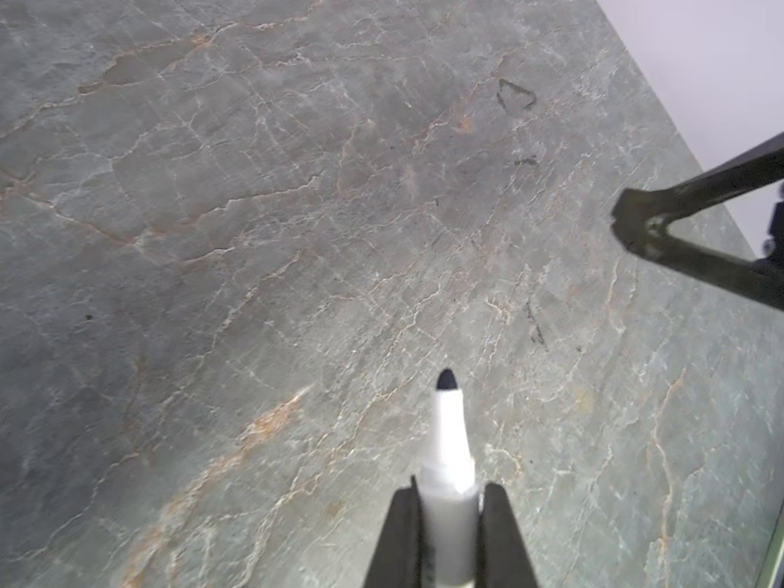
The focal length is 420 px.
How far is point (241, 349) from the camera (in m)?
0.203
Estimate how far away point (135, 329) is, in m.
0.186
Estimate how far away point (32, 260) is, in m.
0.177
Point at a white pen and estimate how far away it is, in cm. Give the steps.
Position in the image: (446, 481)
Opposite edges: (421, 512), (478, 509)
Span in pixels = sqrt((478 - 421)**2 + (512 - 509)**2) = 57 px
Real span ~ 1.1 cm
Depth = focal length * real span / span in pixels = 420 * 1.1 / 57 = 8.1 cm
